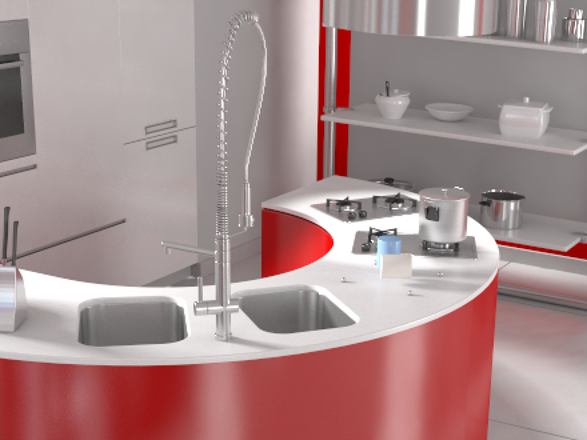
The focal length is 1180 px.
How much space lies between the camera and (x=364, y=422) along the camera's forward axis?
3.55 m

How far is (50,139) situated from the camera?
220 inches

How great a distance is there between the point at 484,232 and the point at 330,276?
32.9 inches

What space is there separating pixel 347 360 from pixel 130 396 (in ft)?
2.05

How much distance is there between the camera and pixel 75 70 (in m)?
5.67

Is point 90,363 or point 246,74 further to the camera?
point 246,74

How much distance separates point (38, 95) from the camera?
18.0 feet

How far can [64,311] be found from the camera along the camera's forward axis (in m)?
3.65

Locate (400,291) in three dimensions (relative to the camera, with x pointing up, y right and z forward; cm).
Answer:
(-23, 35, 386)

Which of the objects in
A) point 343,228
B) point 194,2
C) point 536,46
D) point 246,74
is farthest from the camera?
point 246,74

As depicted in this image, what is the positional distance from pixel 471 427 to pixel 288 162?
362 cm

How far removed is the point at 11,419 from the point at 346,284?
1.14 meters

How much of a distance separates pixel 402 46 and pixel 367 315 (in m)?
3.53

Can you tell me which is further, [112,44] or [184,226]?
[184,226]

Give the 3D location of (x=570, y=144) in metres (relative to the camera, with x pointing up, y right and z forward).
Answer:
(0.39, 1.42, 6.01)

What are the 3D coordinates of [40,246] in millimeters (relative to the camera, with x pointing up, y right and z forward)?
(-124, -1151, 5640)

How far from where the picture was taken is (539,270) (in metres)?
6.99

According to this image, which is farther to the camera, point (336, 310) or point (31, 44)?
point (31, 44)

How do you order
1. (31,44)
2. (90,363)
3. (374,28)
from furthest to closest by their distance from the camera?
(31,44)
(374,28)
(90,363)

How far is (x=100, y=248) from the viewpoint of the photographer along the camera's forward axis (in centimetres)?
601

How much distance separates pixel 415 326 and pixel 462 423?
542 mm

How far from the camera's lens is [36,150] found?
5.53m

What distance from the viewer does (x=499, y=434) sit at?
4814 mm
